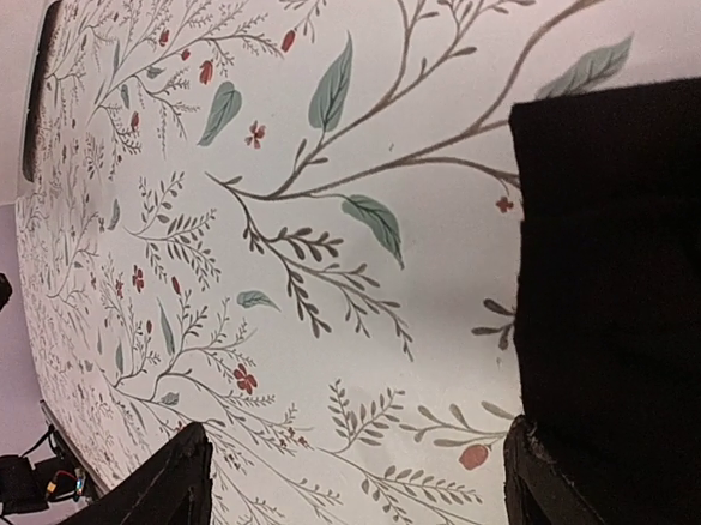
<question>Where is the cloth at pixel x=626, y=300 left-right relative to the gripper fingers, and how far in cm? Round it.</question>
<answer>6 right</answer>
